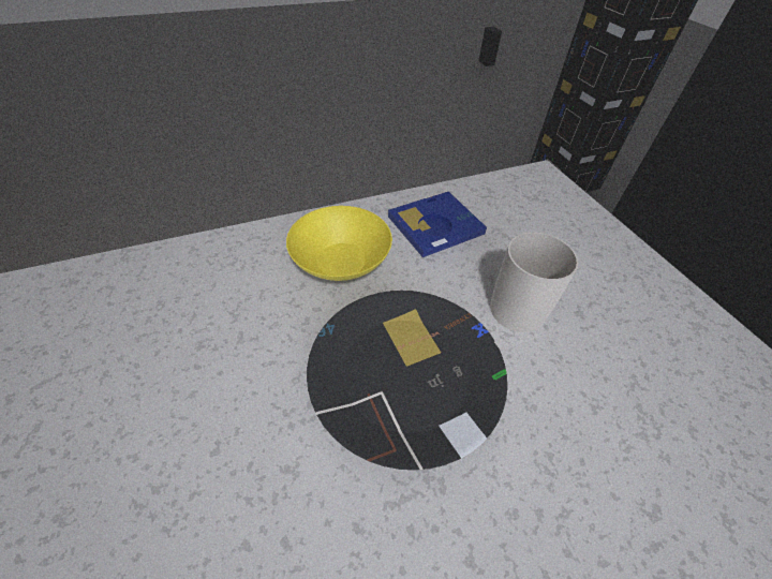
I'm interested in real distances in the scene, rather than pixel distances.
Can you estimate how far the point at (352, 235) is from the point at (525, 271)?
Approximately 17.9cm.
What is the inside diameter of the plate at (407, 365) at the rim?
Approximately 14.7cm.
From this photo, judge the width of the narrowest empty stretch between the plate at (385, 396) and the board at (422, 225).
Approximately 5.5cm.
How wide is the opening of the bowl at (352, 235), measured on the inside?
Approximately 9.4cm.
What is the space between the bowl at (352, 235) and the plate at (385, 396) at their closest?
Approximately 1.8cm.
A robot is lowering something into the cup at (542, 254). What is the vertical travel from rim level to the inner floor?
Approximately 6.3cm.
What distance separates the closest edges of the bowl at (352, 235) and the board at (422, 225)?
Approximately 3.4cm.
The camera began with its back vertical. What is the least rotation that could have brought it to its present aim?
Approximately 49°.
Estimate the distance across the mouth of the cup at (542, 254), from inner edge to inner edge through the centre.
Approximately 5.0cm.
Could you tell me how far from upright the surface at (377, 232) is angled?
Approximately 37°.
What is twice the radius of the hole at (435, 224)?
Approximately 3.6cm.
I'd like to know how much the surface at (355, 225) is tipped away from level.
Approximately 47°.
